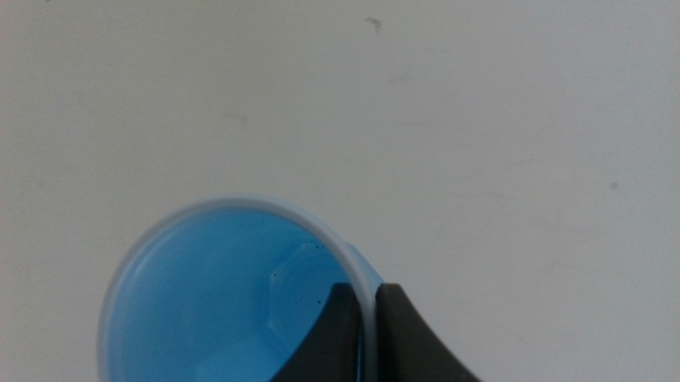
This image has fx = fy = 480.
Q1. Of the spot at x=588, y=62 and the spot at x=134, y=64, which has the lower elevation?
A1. The spot at x=588, y=62

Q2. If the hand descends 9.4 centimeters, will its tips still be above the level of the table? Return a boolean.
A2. True

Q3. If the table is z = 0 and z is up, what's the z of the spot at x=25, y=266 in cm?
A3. 2.2 centimeters

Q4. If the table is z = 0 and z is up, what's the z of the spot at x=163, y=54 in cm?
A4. 2.9 centimeters

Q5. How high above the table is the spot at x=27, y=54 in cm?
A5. 3.1 centimeters

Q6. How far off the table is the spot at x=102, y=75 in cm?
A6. 2.9 centimeters

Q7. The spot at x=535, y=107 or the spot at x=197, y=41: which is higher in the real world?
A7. The spot at x=197, y=41

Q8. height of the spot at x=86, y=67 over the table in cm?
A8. 3.0 centimeters

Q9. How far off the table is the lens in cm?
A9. 29.9 centimeters

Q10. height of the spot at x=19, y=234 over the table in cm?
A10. 2.4 centimeters

